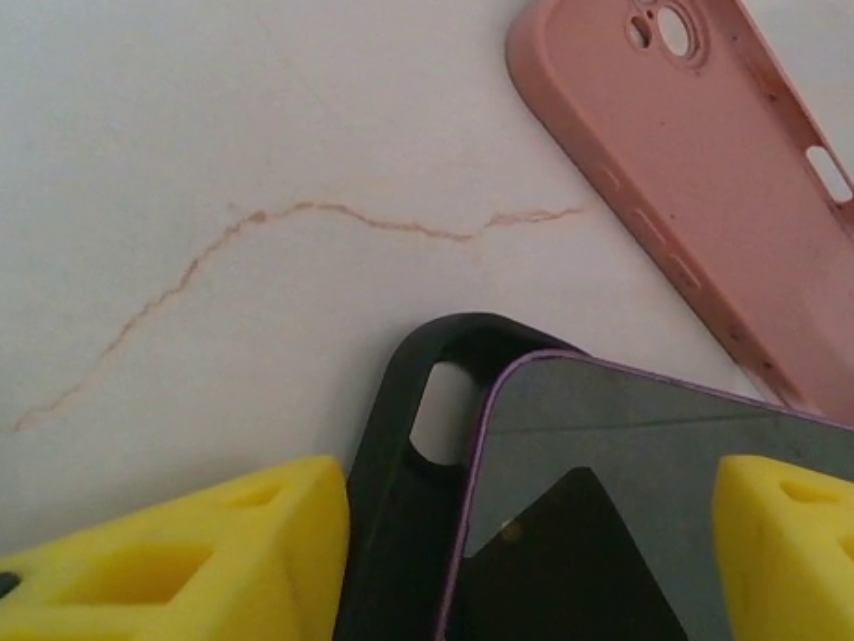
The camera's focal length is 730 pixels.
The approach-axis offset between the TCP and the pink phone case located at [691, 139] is 10 centimetres.
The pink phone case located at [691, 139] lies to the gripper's right.
